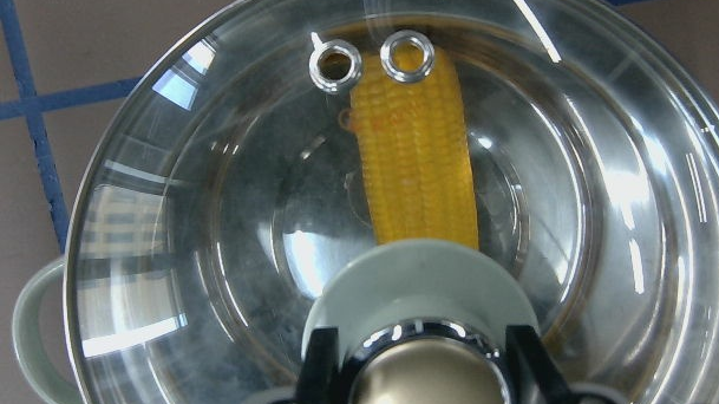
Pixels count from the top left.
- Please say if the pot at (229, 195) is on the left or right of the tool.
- Left.
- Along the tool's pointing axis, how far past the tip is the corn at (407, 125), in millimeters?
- 72 mm.
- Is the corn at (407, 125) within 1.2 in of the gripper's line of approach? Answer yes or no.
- No.
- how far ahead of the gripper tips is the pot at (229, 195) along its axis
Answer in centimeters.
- 8.3 cm.
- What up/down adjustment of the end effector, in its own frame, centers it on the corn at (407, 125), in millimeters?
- Up by 64 mm.
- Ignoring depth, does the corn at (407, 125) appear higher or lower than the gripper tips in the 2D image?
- Higher.
